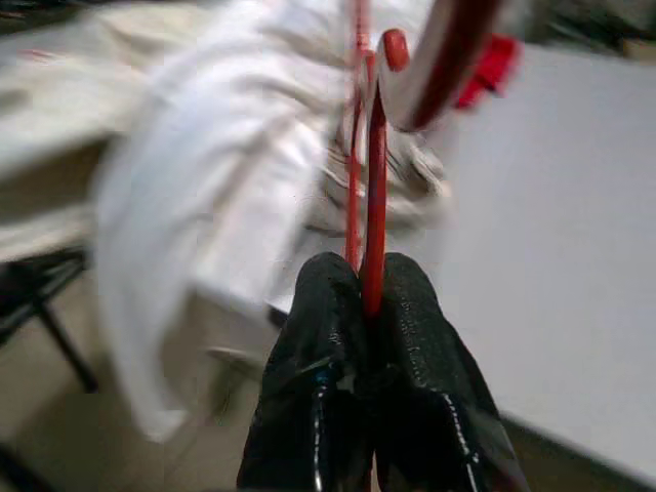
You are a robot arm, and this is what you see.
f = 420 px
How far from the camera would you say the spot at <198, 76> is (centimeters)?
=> Estimated at 25.6 centimeters.
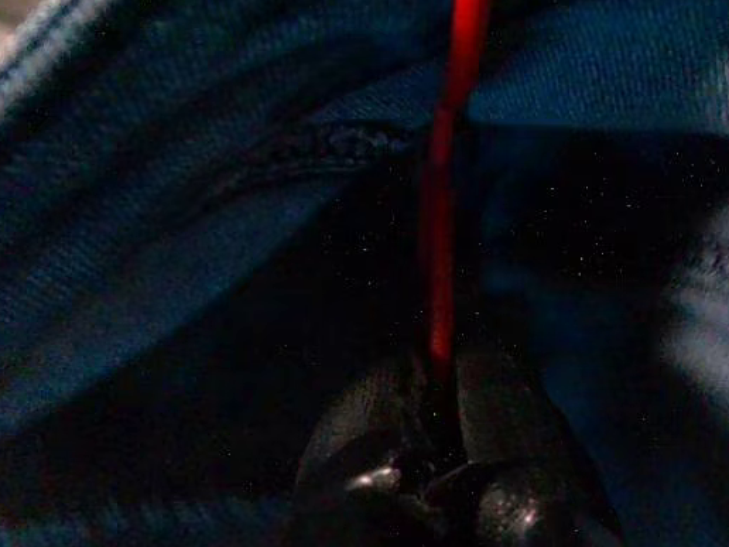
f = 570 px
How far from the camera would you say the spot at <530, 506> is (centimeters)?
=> Estimated at 5.6 centimeters.
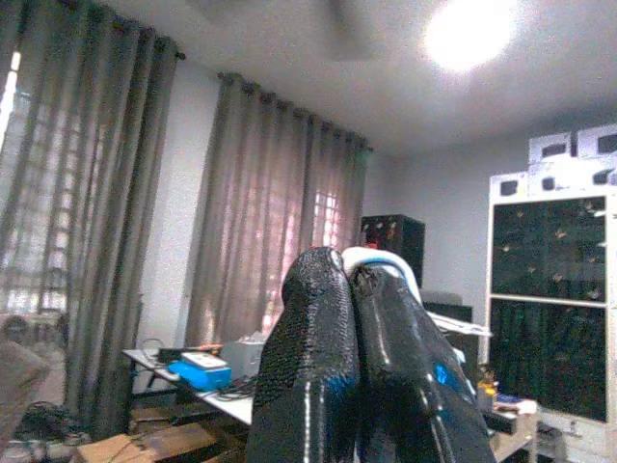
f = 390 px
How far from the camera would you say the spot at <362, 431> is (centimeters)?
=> Estimated at 6.4 centimeters.
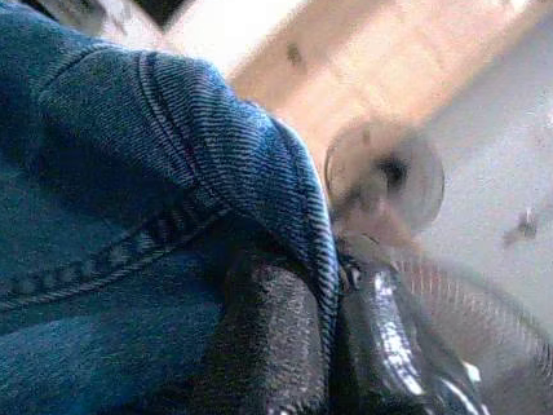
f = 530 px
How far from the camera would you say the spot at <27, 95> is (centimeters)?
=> Estimated at 11.9 centimeters.
